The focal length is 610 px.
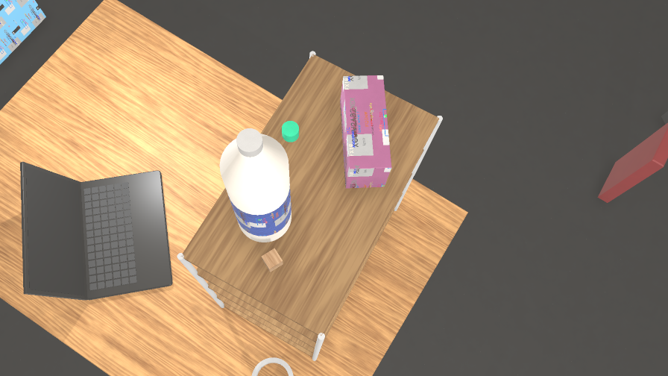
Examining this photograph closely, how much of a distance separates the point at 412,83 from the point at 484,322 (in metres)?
1.076

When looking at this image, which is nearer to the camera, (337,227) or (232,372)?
(337,227)

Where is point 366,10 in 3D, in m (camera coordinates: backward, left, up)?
(-2.827, -0.151, 0.827)

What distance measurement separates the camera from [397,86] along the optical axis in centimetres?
270.3

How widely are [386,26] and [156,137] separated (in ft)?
4.965

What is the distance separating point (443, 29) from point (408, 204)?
148.2 centimetres

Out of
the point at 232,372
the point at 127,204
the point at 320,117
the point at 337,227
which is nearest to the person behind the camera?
the point at 337,227

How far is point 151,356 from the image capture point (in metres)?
1.435

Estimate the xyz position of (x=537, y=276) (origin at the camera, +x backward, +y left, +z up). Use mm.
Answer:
(-2451, -823, -356)

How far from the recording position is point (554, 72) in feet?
9.077

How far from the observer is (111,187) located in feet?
5.093

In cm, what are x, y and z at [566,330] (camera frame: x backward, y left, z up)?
(-238.6, -91.2, -55.8)

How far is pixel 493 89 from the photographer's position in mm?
2722

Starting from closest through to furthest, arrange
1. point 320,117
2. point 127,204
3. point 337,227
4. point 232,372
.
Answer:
point 337,227
point 320,117
point 232,372
point 127,204

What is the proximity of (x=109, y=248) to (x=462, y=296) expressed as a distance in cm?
142.6

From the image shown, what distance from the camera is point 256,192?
757 mm

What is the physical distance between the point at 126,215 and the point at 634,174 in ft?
6.023

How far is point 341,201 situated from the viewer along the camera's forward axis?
1012 mm

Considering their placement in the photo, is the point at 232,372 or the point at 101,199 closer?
the point at 232,372

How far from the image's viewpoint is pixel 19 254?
1.498 metres

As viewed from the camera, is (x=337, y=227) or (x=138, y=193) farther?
(x=138, y=193)

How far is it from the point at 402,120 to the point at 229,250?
37.3 centimetres

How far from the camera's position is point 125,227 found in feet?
4.987
